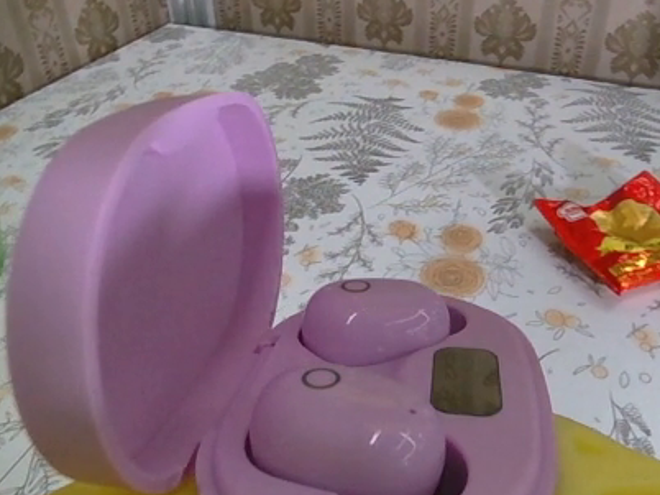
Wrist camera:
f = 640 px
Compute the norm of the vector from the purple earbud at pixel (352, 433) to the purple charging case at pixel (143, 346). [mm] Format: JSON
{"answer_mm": 26}
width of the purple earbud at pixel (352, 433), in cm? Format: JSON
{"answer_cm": 1.3}
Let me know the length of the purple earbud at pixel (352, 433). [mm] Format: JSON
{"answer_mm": 20}
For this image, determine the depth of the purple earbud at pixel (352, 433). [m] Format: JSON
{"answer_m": 0.062}
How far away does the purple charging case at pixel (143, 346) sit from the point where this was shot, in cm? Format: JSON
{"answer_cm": 7.2}
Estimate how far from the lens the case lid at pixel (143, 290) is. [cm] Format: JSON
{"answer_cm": 7.2}
